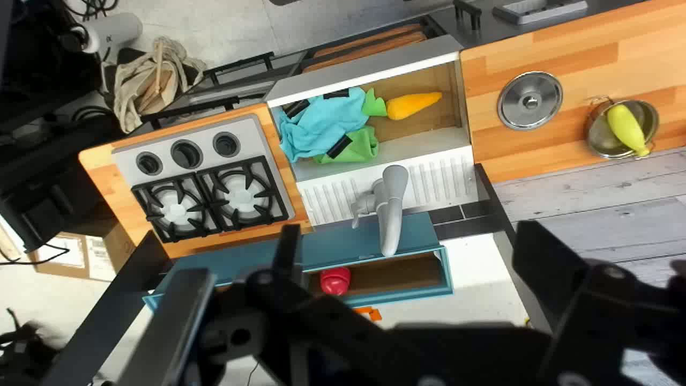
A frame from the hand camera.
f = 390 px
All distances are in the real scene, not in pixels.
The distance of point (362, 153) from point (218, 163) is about 26.7 cm.
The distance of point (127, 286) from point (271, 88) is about 47.6 cm.
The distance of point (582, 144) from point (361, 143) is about 37.6 cm.
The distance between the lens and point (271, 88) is 76.8 cm.
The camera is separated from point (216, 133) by 69.9 cm.
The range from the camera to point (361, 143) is 71.7 cm.
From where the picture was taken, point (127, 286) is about 76.4 cm away.
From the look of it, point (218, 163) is 72.7 cm from the camera.
